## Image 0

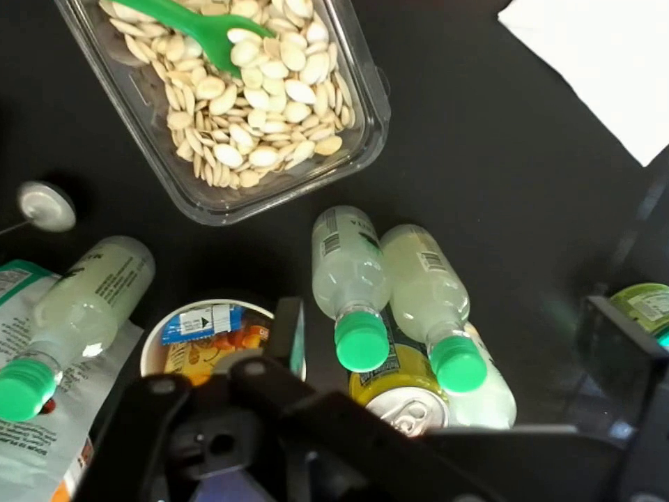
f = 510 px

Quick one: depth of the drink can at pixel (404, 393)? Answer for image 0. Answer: 28.0 centimeters
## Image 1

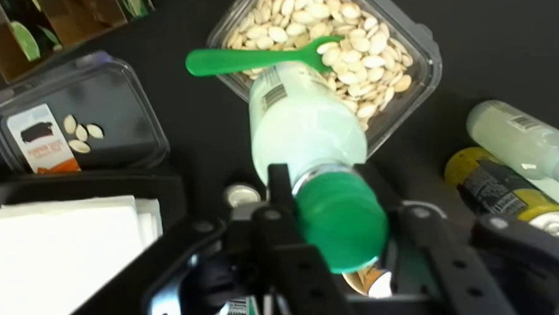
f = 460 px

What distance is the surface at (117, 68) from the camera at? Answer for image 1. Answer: 45.8 centimeters
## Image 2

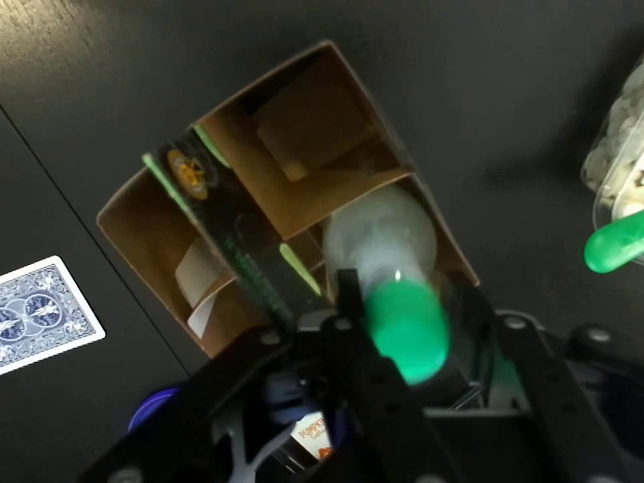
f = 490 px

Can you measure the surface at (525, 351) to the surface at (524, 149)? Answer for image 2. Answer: 21.8 centimeters
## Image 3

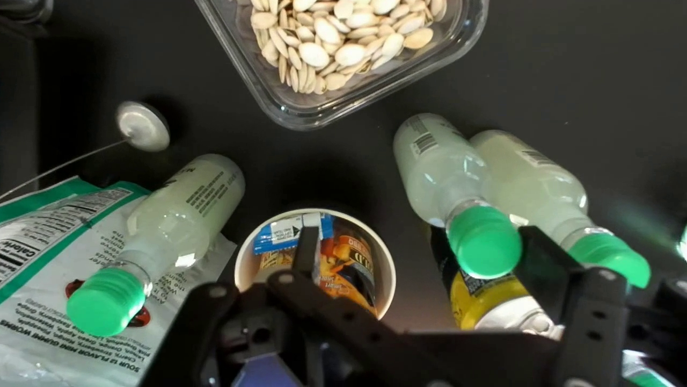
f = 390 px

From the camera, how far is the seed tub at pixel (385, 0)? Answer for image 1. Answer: 39.6 centimeters
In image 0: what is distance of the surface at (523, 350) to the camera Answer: 45.2 centimeters
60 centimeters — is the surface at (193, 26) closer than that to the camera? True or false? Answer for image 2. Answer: true
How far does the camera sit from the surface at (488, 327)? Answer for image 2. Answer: 12.8 centimeters
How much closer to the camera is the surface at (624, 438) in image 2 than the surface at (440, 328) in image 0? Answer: 16.9 centimeters
